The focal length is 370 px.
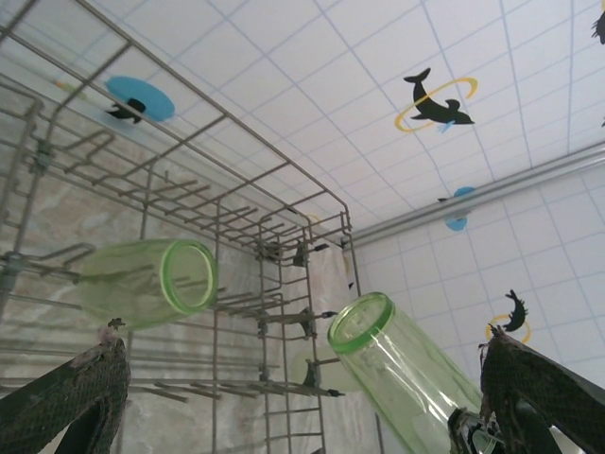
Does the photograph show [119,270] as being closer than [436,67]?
Yes

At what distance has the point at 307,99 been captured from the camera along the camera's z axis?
1.696 feet

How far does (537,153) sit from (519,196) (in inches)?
4.10

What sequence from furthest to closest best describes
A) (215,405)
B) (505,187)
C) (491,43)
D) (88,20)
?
(505,187), (491,43), (215,405), (88,20)

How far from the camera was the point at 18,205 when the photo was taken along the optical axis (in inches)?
13.32

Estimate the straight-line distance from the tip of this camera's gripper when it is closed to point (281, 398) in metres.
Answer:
0.51

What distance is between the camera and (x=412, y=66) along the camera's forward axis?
0.49 metres

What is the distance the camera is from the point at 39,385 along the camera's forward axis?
2.70 inches

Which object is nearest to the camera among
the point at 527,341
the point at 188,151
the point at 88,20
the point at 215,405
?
the point at 88,20

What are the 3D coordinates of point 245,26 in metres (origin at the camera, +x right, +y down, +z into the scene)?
(-0.062, -0.221, 0.404)

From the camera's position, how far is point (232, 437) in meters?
0.45

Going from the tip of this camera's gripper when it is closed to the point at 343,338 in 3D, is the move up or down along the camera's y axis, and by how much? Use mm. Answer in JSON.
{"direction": "down", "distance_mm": 55}

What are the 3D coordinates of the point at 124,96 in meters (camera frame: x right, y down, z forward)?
(-0.226, -0.168, 0.468)

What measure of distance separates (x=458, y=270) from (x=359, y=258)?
24.6 centimetres

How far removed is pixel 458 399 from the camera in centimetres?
27.9

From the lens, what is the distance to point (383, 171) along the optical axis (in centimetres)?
71.3

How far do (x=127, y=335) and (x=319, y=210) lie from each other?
1.707 feet

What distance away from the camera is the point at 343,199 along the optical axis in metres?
0.79

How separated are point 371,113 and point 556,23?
247mm

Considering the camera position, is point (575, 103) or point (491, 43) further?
point (575, 103)

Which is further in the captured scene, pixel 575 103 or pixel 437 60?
pixel 575 103

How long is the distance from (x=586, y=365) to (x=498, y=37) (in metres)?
0.59

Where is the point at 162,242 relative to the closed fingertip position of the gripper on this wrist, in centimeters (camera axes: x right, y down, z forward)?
(-11.6, -2.2, 20.8)

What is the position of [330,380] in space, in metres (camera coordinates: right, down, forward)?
(0.042, 0.219, 0.535)

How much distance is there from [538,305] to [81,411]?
0.83m

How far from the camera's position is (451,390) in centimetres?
27.9

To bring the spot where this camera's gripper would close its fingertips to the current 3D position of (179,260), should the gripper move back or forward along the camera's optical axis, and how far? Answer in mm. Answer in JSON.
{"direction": "forward", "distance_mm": 205}
